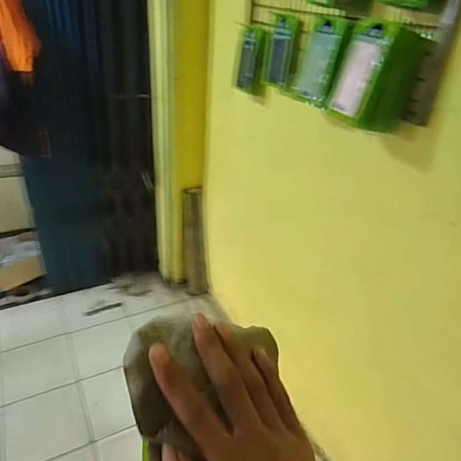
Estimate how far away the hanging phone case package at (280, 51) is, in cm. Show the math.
Edge pixels: (288, 14), (278, 87)
True size ~ 23.5 cm
Apparent size = sqrt((288 - 278)**2 + (87 - 14)**2) = 74 px
Focal length ~ 400 px
Distance = focal length * true size / apparent size = 400 * 23.5 / 74 = 127.0 cm
